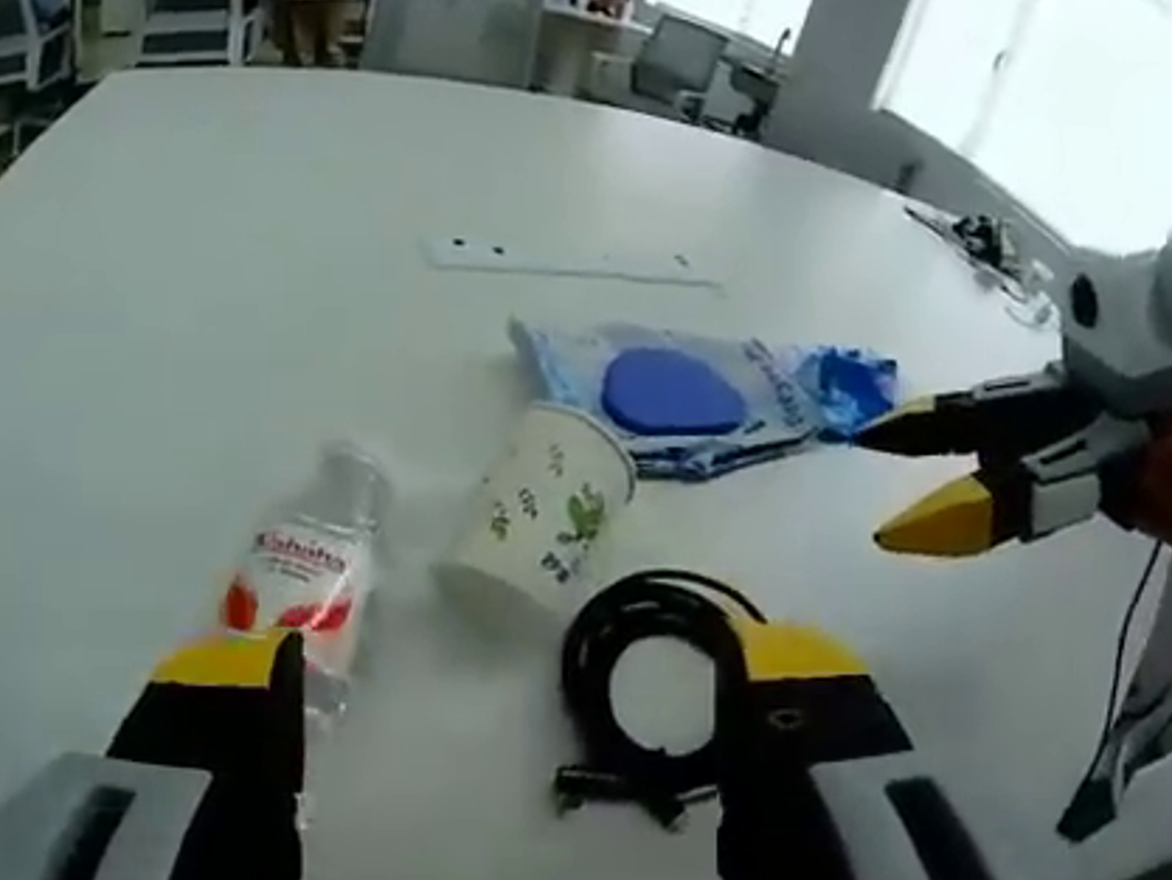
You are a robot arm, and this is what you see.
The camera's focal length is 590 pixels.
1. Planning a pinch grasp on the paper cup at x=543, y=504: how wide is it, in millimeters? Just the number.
51
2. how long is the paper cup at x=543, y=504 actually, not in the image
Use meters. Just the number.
0.089
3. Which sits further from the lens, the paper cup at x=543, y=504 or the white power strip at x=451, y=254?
white power strip
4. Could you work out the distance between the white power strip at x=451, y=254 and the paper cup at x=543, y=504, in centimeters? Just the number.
29.0
